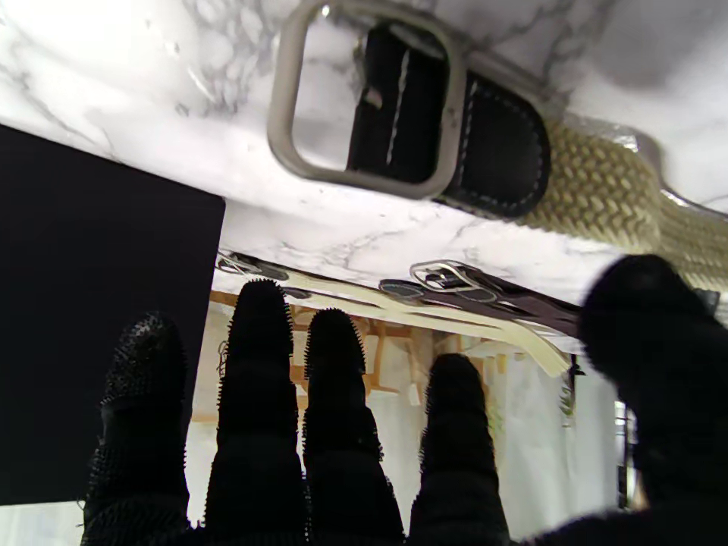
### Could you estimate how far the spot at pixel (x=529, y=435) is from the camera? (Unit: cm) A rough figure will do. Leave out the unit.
125

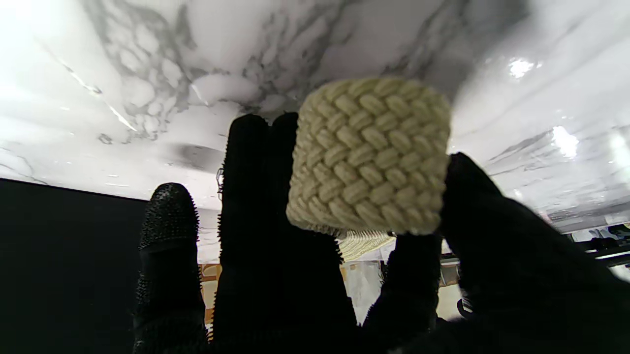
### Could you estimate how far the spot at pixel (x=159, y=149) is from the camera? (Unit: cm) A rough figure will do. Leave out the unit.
12

